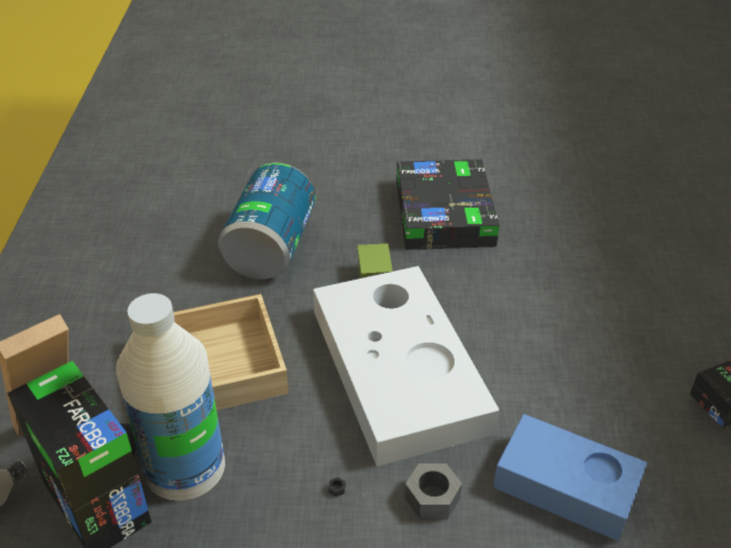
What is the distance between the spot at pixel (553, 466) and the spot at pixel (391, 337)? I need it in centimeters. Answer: 18.6
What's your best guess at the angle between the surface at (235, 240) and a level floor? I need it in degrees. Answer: 90
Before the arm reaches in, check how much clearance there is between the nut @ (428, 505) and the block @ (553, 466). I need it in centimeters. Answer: 2.9
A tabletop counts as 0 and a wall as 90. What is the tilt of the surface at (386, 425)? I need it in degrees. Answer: 0
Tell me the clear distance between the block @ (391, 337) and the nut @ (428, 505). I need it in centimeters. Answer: 2.2
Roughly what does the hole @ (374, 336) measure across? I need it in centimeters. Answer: 1.3
